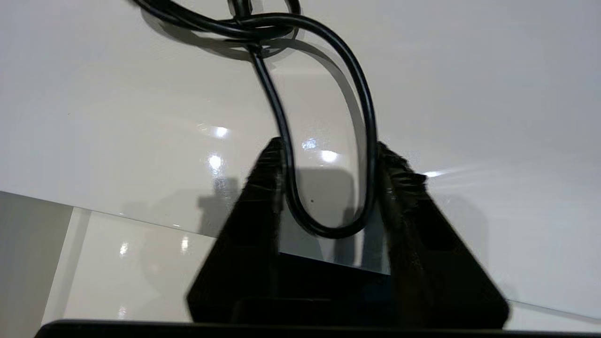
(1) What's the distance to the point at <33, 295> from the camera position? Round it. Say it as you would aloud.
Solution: Nine inches
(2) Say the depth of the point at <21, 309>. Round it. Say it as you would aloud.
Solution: Nine inches
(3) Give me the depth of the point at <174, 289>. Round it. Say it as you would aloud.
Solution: Nine inches
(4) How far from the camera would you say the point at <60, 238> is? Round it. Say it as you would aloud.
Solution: Nine inches
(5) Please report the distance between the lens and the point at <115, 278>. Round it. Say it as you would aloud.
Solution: Nine inches
